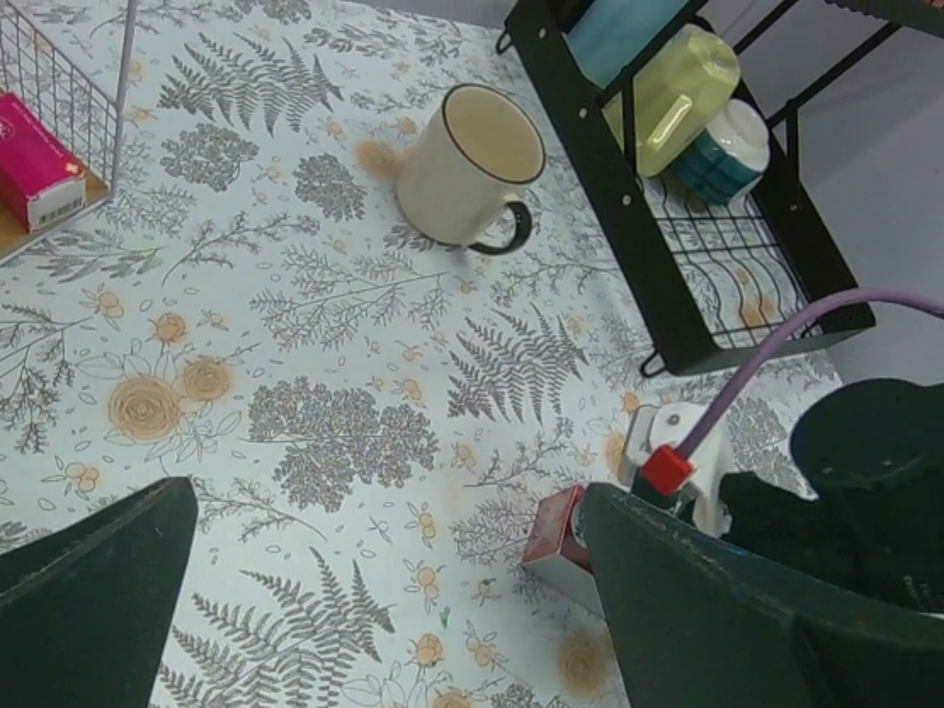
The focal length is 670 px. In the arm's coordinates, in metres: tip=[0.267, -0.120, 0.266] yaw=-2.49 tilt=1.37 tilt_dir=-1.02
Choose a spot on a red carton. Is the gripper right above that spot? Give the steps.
Red carton: at (38, 177)
Where the gripper would land: (179, 641)
Error right in the image ≈ -0.118 m
Error up in the image ≈ 0.222 m
Image right, in the arm's axes = (cos(yaw), sin(yaw)) = (cos(-2.49), sin(-2.49)) = (-0.795, -0.606)
Image up, in the arm's axes = (-sin(yaw), cos(yaw)) = (0.606, -0.795)
Move = error right * image right + error up * image up = -0.118 * (-0.795, -0.606) + 0.222 * (0.606, -0.795) = (0.228, -0.105) m
Goal = tip + move = (0.267, -0.120) + (0.228, -0.105) = (0.495, -0.225) m
Length of the move = sqrt(0.228^2 + (-0.105)^2) = 0.251 m
Lined up (within 0.02 m)? 0.251 >= 0.02, so no
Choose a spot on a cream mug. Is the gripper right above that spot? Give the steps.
Cream mug: at (477, 157)
Where the gripper would land: (179, 641)
Error right in the image ≈ 0.152 m
Error up in the image ≈ 0.347 m
Image right, in the arm's axes = (cos(yaw), sin(yaw)) = (cos(-2.49), sin(-2.49)) = (-0.795, -0.606)
Image up, in the arm's axes = (-sin(yaw), cos(yaw)) = (0.606, -0.795)
Move = error right * image right + error up * image up = 0.152 * (-0.795, -0.606) + 0.347 * (0.606, -0.795) = (0.089, -0.368) m
Goal = tip + move = (0.267, -0.120) + (0.089, -0.368) = (0.356, -0.488) m
Length of the move = sqrt(0.089^2 + (-0.368)^2) = 0.379 m
Lined up (within 0.02 m)? 0.379 >= 0.02, so no
